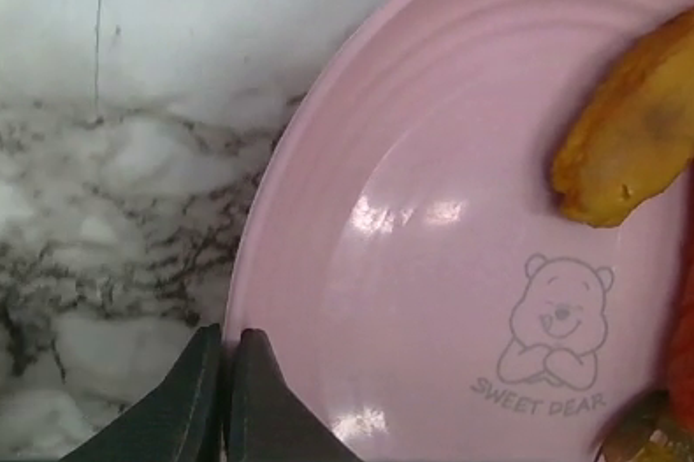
Q1. gripper stays still: does the yellow wedge need to go right to line up with it?
A1. no

Q2. I'm trying to figure out the layout here. Is the pink plate at column 399, row 267 on the left or the right of the yellow wedge in the photo?
A2. left

Q3. To get the yellow wedge onto the pink plate at column 399, row 267, is the required image direction down or up?
A3. down

Q4. Would the fingertips undershoot the level of the yellow wedge were the gripper moved 110 millimetres forward along its axis?
A4. no

